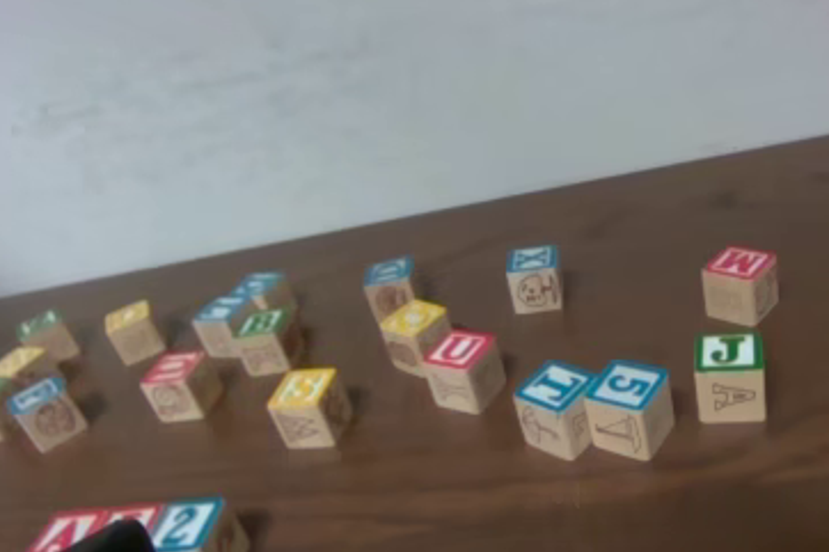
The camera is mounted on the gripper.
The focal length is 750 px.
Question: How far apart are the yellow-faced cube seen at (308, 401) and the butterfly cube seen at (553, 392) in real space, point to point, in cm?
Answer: 12.9

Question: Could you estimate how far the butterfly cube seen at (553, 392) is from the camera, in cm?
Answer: 34.3

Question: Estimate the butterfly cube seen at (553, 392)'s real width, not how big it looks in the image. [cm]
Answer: 3.3

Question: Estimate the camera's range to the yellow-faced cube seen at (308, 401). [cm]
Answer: 37.9

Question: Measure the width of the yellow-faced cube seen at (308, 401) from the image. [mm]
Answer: 43

